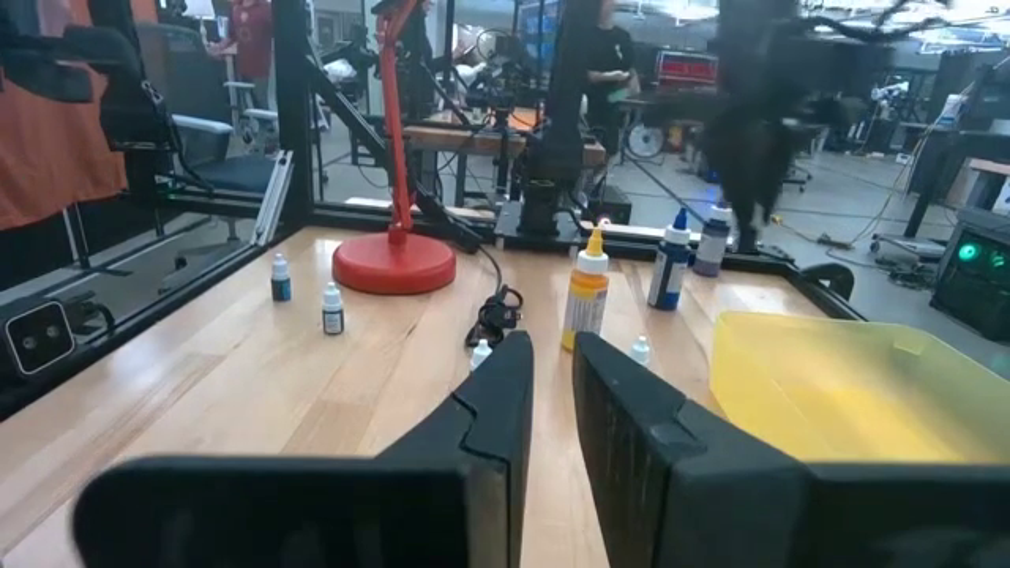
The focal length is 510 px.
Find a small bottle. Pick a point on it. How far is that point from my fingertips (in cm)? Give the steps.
Where the fingertips would meet: pixel (555, 373), depth ~ 10.9 cm
Small bottle: pixel (332, 294), depth ~ 49.1 cm
Forward = object depth - fingertip depth = 49.1 - 10.9 = 38.2 cm
Right of the fingertips ~ -17.7 cm
Down from the fingertips ~ -1.1 cm
Straight-line distance = sqrt(forward**2 + right**2 + down**2) = sqrt(38.2**2 + (-17.7)**2 + (-1.1)**2) = 42.1 cm
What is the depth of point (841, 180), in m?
3.703
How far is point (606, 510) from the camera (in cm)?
8.3
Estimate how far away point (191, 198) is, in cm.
75.5
